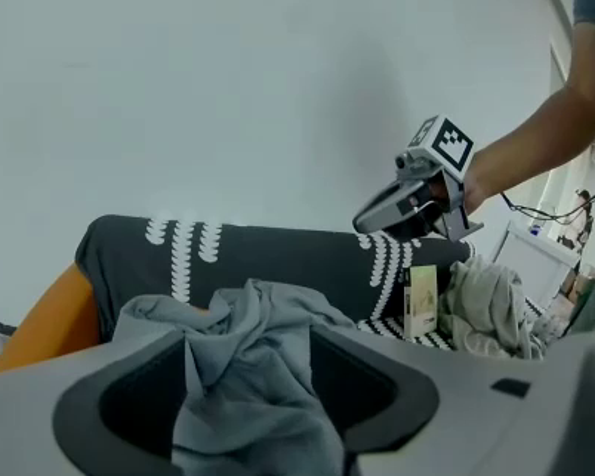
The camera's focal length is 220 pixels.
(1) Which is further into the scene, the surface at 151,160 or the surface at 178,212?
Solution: the surface at 178,212
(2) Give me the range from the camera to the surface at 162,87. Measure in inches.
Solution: 14.8 inches
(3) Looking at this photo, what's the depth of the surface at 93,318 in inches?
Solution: 14.1 inches
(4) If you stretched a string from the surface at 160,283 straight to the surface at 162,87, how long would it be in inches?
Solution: 18.2 inches
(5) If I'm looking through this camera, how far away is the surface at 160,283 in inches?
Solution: 17.7 inches
